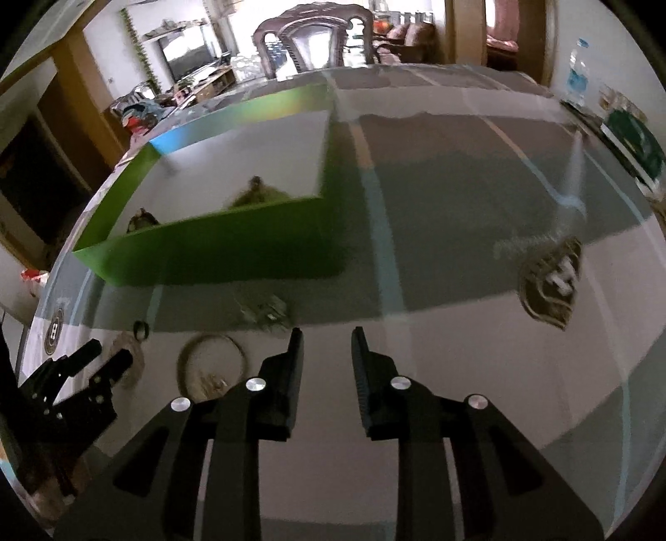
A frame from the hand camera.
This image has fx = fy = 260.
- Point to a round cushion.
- not in frame
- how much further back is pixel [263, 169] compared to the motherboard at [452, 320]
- no motherboard in this image
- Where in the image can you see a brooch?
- [266, 310]
